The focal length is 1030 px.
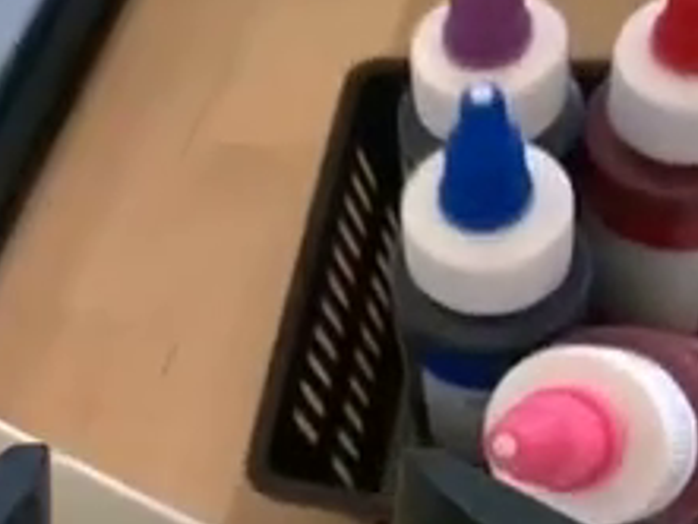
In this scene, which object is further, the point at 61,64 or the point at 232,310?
the point at 61,64

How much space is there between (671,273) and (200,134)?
0.532 feet

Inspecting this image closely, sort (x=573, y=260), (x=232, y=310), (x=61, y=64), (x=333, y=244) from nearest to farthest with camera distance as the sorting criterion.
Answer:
(x=573, y=260)
(x=333, y=244)
(x=232, y=310)
(x=61, y=64)

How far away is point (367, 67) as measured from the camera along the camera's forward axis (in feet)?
0.827

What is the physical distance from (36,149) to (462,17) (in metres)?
0.184

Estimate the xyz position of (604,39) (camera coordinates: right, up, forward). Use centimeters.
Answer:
(7.1, 6.4, 32.1)

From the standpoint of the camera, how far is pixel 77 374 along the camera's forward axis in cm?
28.2

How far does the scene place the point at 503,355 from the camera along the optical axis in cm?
18.6

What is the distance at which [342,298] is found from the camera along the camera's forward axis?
23.8 cm

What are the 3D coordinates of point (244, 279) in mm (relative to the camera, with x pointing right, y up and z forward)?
(-30, -5, 293)

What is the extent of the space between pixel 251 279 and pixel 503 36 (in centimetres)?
12.7

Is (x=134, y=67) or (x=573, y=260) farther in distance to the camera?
(x=134, y=67)

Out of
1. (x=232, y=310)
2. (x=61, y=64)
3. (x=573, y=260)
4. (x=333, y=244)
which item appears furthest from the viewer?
(x=61, y=64)

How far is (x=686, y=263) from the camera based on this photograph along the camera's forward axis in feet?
0.685

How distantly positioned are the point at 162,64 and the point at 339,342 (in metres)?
0.150

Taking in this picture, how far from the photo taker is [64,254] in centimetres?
30.7

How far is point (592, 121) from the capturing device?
20.4 centimetres

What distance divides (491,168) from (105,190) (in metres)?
0.184

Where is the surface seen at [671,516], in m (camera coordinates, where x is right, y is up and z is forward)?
(0.049, -0.040, 0.171)

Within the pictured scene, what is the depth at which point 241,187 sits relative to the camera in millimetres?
311

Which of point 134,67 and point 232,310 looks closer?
point 232,310

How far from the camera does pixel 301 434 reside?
218mm
